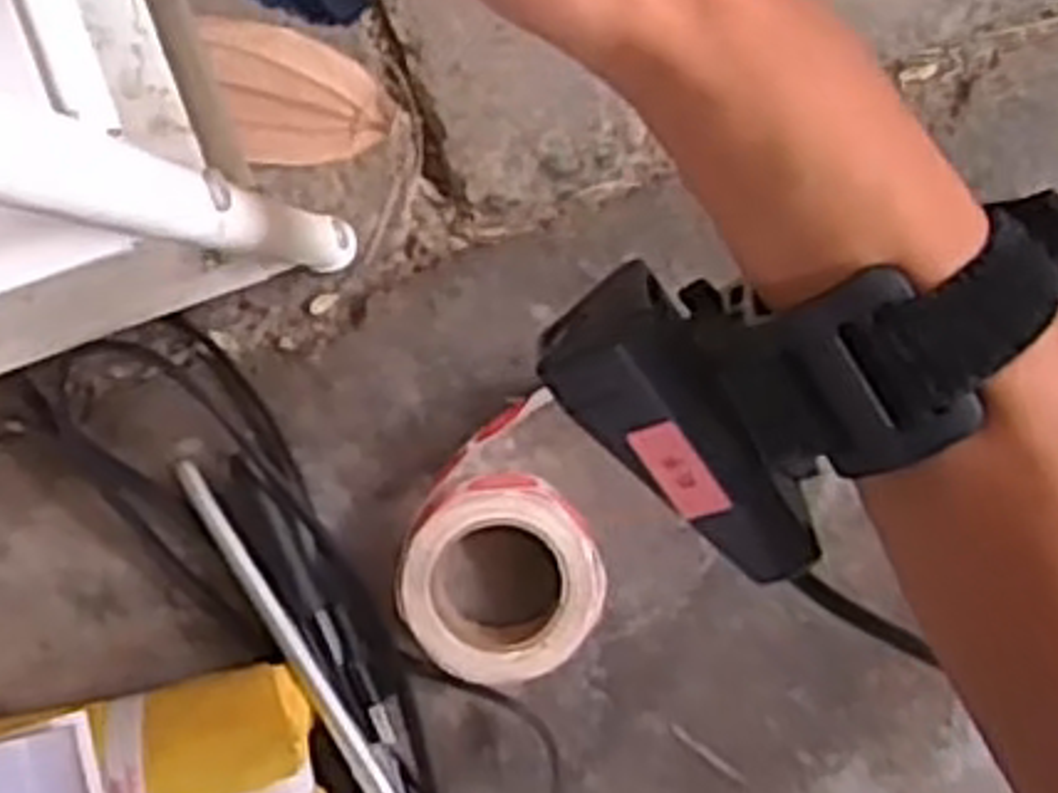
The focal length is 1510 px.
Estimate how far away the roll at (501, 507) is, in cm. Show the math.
Opposite edges: (510, 403), (508, 689)
True size ≈ 9.3 cm
Apparent size = √((510 - 508)² + (689 - 403)²) = 286 px
Distance from the camera = focal length × true size / apparent size = 1510 × 9.3 / 286 = 49.1 cm
